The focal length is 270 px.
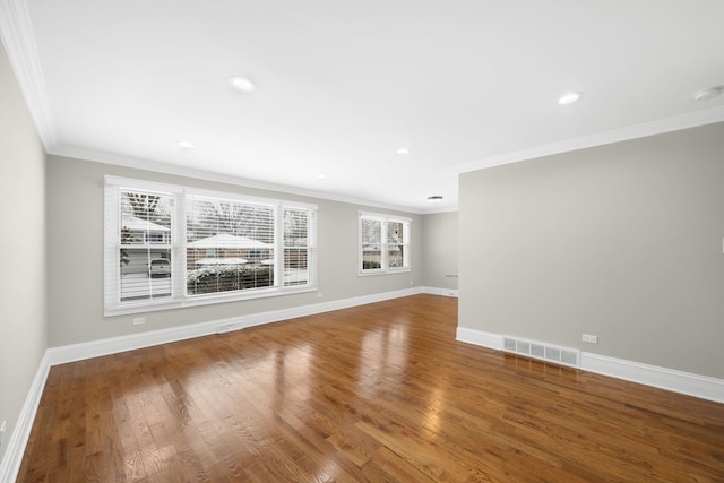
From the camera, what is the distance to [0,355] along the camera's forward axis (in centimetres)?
156

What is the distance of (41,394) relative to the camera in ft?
8.54

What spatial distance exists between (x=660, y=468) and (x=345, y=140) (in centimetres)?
364

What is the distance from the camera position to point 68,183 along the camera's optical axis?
11.2 feet

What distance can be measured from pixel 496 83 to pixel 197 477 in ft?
11.0

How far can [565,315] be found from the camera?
330cm

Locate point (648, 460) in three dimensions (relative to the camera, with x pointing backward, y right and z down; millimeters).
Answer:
(-1791, 1870, 1431)

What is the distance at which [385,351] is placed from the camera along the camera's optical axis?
375 cm

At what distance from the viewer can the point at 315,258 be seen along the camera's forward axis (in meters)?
5.99

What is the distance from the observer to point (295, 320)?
5367 millimetres

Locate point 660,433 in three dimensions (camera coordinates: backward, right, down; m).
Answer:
(-2.06, 2.24, 1.44)

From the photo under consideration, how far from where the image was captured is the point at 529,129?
292 centimetres

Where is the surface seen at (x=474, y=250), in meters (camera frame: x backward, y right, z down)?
(-4.07, 1.67, 0.13)

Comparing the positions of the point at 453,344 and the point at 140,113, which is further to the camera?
the point at 453,344

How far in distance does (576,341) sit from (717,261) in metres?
1.43

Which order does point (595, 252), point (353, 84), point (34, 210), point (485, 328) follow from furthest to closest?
point (485, 328), point (595, 252), point (34, 210), point (353, 84)

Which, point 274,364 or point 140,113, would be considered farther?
point 274,364

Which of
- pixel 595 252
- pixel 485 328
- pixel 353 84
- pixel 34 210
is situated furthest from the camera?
pixel 485 328

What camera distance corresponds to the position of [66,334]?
133 inches

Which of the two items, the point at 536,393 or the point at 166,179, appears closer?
the point at 536,393

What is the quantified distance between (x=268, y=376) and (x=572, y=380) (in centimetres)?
326

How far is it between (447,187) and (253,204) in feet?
12.4

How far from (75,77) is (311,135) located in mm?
1861
